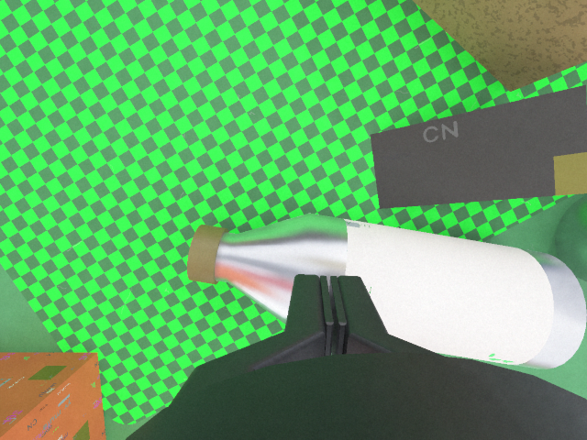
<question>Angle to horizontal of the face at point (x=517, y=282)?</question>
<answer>35 degrees</answer>
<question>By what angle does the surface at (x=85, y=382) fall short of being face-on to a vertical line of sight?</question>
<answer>90 degrees</answer>
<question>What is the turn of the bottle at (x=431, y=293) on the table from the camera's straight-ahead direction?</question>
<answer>84 degrees</answer>
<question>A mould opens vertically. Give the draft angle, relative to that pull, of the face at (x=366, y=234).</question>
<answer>28 degrees</answer>
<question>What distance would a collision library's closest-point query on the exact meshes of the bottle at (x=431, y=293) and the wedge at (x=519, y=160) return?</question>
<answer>1.6 cm</answer>
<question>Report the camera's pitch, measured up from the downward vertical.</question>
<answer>8 degrees</answer>
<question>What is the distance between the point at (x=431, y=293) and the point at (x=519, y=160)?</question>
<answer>7.7 cm</answer>
